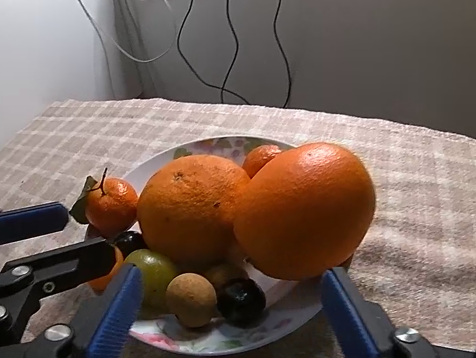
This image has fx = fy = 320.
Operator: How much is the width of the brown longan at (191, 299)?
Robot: 0.029 meters.
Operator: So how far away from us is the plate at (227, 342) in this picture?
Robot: 0.140 meters.
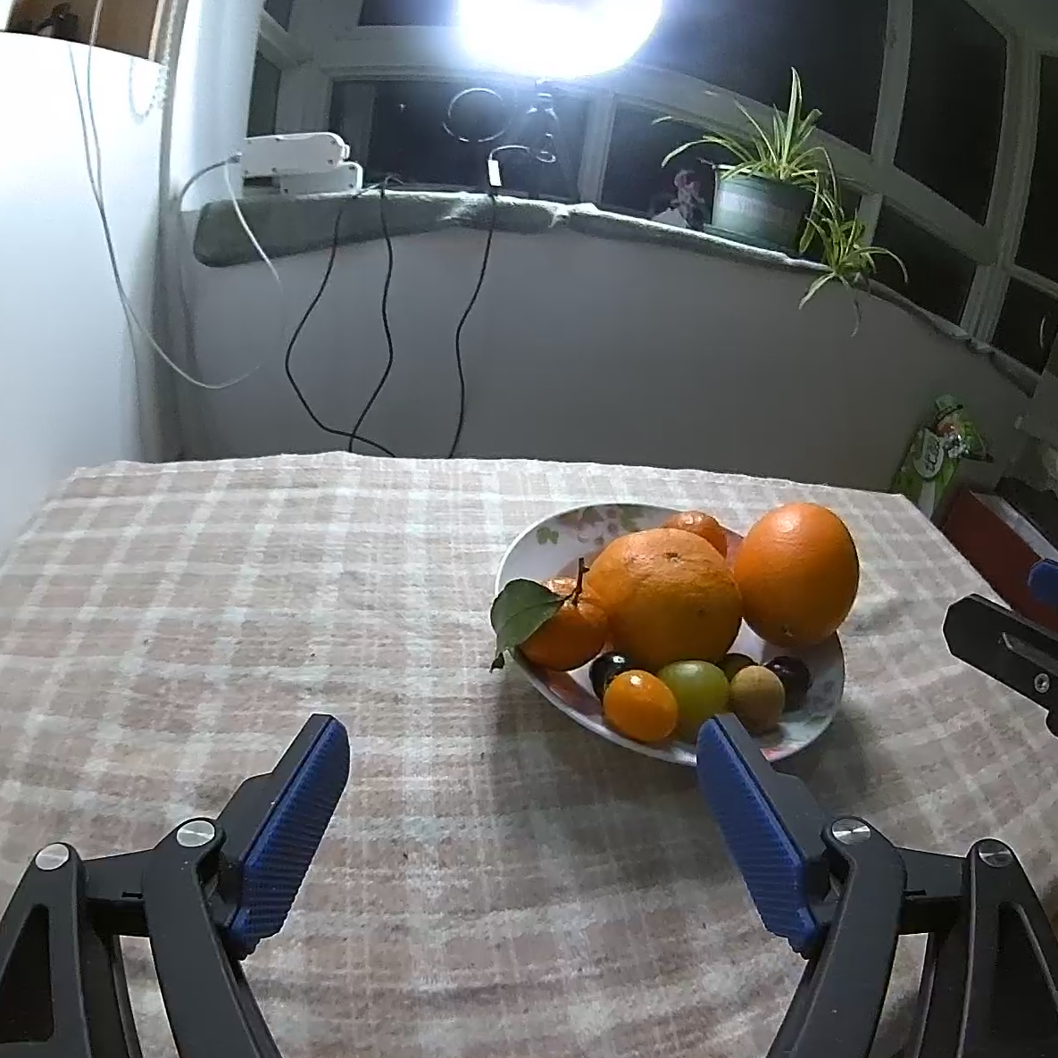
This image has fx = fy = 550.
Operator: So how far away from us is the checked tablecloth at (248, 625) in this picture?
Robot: 0.255 meters.
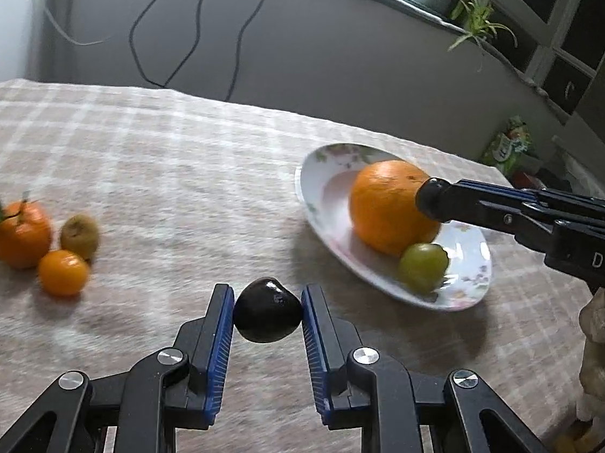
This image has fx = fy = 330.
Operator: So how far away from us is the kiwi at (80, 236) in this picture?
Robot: 0.162 meters.
